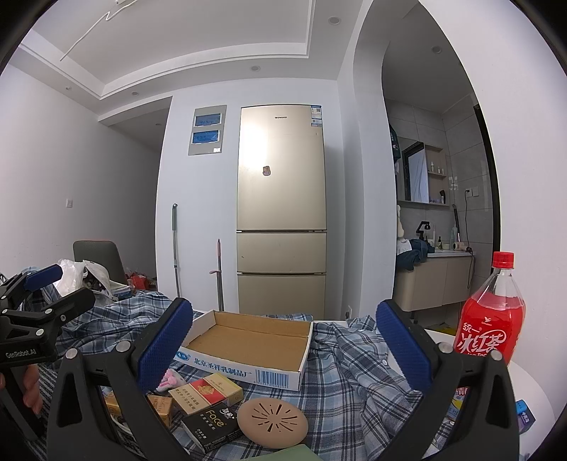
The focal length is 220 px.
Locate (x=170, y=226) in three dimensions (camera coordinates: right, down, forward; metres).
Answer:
(-1.023, -0.091, 1.796)

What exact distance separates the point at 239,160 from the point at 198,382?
1224mm

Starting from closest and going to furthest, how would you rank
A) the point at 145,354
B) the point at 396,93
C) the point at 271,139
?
the point at 145,354 < the point at 271,139 < the point at 396,93

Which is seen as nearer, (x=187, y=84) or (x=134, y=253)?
(x=187, y=84)

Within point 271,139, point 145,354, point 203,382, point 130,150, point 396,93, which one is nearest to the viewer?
point 145,354

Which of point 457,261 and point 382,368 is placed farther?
point 457,261

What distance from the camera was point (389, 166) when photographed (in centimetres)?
130.2

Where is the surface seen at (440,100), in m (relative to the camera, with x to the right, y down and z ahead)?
(1.618, -1.399, 1.453)

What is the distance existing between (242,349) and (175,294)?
5.644 ft

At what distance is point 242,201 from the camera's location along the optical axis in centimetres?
126.2

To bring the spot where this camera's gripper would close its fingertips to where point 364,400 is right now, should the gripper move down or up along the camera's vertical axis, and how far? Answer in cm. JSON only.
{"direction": "down", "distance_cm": 18.0}

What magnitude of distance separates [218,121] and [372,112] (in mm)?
1348

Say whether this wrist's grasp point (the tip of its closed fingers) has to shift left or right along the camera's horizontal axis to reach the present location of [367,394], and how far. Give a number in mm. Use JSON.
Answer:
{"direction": "right", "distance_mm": 108}

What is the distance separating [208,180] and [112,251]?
1.044m

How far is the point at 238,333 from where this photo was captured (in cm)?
45.2

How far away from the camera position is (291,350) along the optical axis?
38.7 cm

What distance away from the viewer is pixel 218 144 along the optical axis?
1.765 m

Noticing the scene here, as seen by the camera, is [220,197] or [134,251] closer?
[220,197]

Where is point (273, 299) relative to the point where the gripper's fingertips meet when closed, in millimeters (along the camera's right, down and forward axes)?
(-55, 339, 1141)

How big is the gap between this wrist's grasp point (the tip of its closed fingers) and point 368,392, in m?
0.213

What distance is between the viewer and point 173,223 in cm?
177.9

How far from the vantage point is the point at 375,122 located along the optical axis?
4.254 feet

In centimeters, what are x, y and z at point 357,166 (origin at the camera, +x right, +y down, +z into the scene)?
(52.8, -49.8, 141.8)

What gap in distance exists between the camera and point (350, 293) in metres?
1.558

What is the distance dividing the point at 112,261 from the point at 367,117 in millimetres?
1879

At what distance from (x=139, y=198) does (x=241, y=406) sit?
372.6 cm

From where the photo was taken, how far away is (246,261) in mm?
1273
